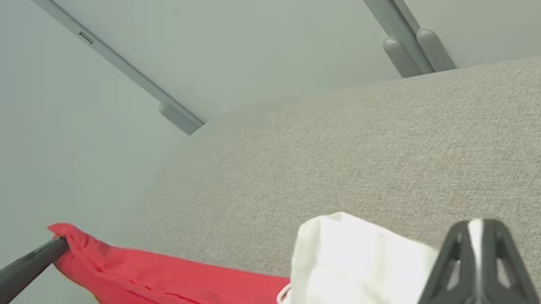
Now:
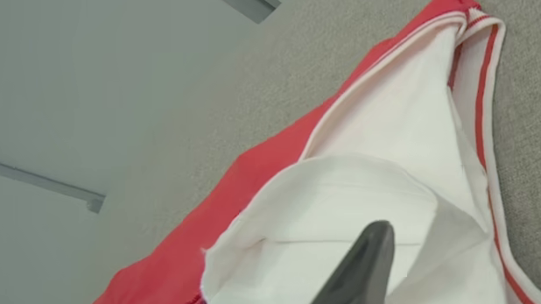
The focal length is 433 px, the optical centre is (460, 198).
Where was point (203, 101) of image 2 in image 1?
[305, 150]
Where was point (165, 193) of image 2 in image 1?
[230, 237]
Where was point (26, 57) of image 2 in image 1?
out of view
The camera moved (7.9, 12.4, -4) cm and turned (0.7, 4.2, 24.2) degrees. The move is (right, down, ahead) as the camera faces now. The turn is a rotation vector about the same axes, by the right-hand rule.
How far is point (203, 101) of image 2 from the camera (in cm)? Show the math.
In image 1: (305, 150)
Lens distortion: small
Without the rotation = (305, 150) rotated by (-0.7, -4.2, -24.2) degrees = (264, 230)
Parallax in y = 230 - 101 = 129 px
Pixels from centre = 230 - 198 = 32 px
Depth = (focal length * move down - pixels from centre * move ahead) / parallax = (433 * 12.4 - 32 * (-4)) / 129 = (5369.2 - (-128)) / 129 = 5497.2 / 129 = 42.6 cm
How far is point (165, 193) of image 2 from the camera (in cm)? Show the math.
In image 1: (230, 237)
Lens distortion: small
Without the rotation = (230, 237) rotated by (-0.7, -4.2, -24.2) degrees = (227, 346)
Parallax in y = 346 - 193 = 153 px
Pixels from centre = 346 - 198 = 148 px
Depth = (focal length * move down - pixels from centre * move ahead) / parallax = (433 * 12.4 - 148 * (-4)) / 153 = (5369.2 - (-592)) / 153 = 5961.2 / 153 = 39.0 cm
